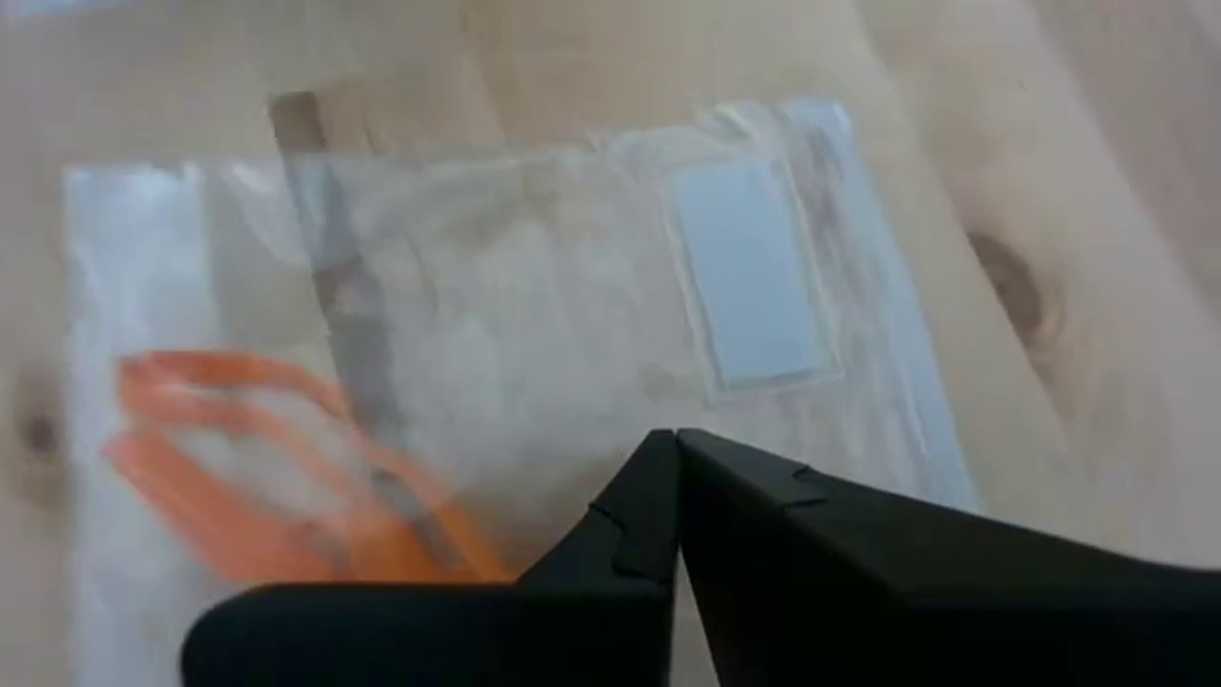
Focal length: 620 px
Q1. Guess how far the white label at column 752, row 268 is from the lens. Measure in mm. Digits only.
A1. 128

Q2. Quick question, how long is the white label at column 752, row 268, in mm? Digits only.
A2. 48

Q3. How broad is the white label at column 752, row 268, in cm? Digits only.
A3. 2.4

